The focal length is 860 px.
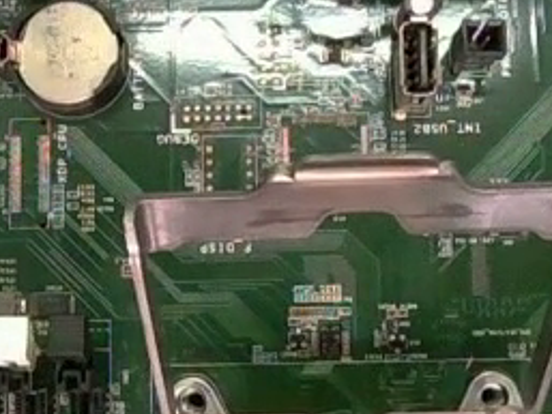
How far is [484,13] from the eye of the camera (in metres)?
0.17

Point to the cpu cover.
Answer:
(222, 224)

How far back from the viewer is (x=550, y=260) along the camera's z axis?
162mm

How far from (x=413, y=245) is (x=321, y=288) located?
19 millimetres

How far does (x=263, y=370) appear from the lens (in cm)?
15.9

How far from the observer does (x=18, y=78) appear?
0.534 ft

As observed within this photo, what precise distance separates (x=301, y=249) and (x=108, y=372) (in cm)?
4.3

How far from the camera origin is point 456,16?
16.8 cm

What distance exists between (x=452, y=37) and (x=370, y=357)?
6.4 centimetres

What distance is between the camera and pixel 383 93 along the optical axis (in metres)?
0.17

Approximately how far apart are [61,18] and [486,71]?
8.2cm

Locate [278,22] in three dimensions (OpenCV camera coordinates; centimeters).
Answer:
(0.0, -3.6, 16.8)

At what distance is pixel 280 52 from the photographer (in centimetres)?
16.7

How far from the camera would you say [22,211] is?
164 mm

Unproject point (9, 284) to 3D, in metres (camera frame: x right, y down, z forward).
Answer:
(-0.051, 0.015, 0.162)
